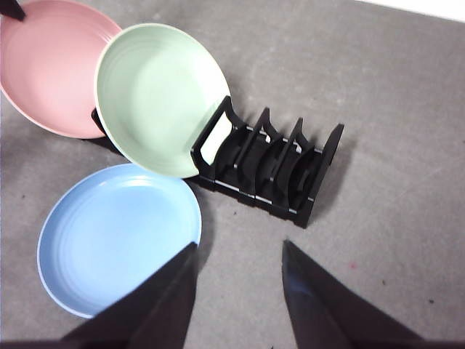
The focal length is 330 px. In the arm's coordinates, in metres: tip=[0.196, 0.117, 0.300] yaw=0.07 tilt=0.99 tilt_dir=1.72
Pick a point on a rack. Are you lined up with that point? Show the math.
Rack: pixel (276, 167)
Going straight down, the gripper lands: below the picture
Error right in the picture ≈ 0.024 m
Error up in the picture ≈ 0.180 m
Picture right, in the arm's axes = (cos(yaw), sin(yaw)) = (cos(0.07), sin(0.07)) = (0.998, 0.070)
Picture up, in the arm's axes = (-sin(yaw), cos(yaw)) = (-0.070, 0.998)
Move = error right * picture right + error up * picture up = 0.024 * (0.998, 0.070) + 0.180 * (-0.070, 0.998) = (0.011, 0.181) m
Target = tip + move = (0.196, 0.117) + (0.011, 0.181) = (0.207, 0.298) m
Distance to move = sqrt(0.011^2 + 0.181^2) = 0.181 m
Lined up (within 0.02 m)? 0.181 >= 0.02, so no
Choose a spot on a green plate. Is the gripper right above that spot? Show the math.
Green plate: pixel (160, 98)
Going straight down, the gripper lands: below the picture
Error right in the picture ≈ -0.128 m
Error up in the picture ≈ 0.297 m
Picture right, in the arm's axes = (cos(yaw), sin(yaw)) = (cos(0.07), sin(0.07)) = (0.998, 0.070)
Picture up, in the arm's axes = (-sin(yaw), cos(yaw)) = (-0.070, 0.998)
Move = error right * picture right + error up * picture up = -0.128 * (0.998, 0.070) + 0.297 * (-0.070, 0.998) = (-0.149, 0.287) m
Target = tip + move = (0.196, 0.117) + (-0.149, 0.287) = (0.047, 0.404) m
Distance to move = sqrt((-0.149)^2 + 0.287^2) = 0.323 m
Lined up (within 0.02 m)? 0.323 >= 0.02, so no
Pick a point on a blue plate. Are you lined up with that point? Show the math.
Blue plate: pixel (117, 235)
Going straight down, the gripper lands: below the picture
Error right in the picture ≈ -0.182 m
Error up in the picture ≈ 0.130 m
Picture right, in the arm's axes = (cos(yaw), sin(yaw)) = (cos(0.07), sin(0.07)) = (0.998, 0.070)
Picture up, in the arm's axes = (-sin(yaw), cos(yaw)) = (-0.070, 0.998)
Move = error right * picture right + error up * picture up = -0.182 * (0.998, 0.070) + 0.130 * (-0.070, 0.998) = (-0.191, 0.117) m
Target = tip + move = (0.196, 0.117) + (-0.191, 0.117) = (0.005, 0.234) m
Distance to move = sqrt((-0.191)^2 + 0.117^2) = 0.224 m
Lined up (within 0.02 m)? 0.224 >= 0.02, so no
